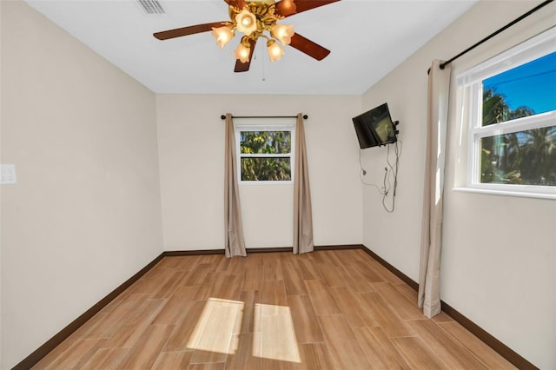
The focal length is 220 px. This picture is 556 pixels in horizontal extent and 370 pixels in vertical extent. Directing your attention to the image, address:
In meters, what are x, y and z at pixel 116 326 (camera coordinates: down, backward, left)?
(1.21, -1.92, 1.38)

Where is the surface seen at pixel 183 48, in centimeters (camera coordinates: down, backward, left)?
(-133, -218, 92)

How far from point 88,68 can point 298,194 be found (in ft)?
9.23

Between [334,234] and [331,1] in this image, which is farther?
[334,234]

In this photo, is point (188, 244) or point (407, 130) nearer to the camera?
point (407, 130)

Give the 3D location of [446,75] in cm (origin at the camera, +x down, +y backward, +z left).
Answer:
(-91, -185, -139)

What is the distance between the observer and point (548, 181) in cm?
136

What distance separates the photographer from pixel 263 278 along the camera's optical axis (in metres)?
2.74

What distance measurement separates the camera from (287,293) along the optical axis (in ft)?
7.84

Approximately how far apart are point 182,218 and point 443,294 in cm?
340

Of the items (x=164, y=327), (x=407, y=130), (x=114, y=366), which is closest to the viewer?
(x=114, y=366)

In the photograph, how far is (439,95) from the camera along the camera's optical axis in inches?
72.9

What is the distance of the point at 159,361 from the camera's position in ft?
5.03

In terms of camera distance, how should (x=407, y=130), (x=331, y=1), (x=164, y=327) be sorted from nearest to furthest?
(x=331, y=1) < (x=164, y=327) < (x=407, y=130)

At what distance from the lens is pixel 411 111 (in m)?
2.43

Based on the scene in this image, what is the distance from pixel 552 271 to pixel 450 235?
667mm

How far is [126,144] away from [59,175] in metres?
0.98

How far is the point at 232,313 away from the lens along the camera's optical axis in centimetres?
206

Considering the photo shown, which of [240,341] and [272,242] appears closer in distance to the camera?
[240,341]

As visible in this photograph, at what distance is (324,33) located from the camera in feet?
6.53

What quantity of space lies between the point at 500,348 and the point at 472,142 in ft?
4.90

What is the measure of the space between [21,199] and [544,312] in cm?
334

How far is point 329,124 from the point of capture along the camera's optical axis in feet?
11.9
